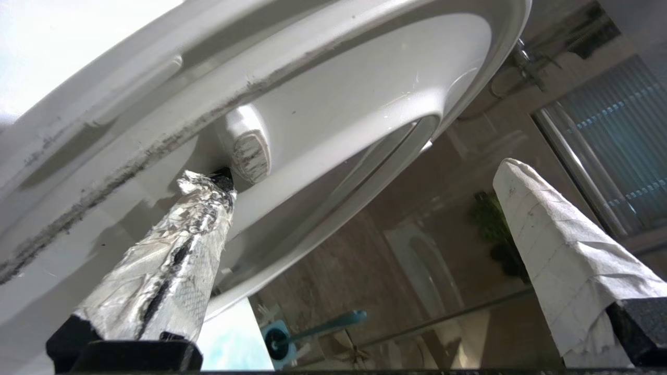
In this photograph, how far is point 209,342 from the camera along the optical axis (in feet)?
1.553

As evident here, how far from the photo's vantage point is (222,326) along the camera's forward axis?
1.644 feet

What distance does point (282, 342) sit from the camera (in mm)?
830

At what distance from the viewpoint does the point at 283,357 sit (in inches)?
31.82

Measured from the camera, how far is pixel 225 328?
0.503 meters

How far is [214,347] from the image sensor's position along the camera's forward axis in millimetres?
476
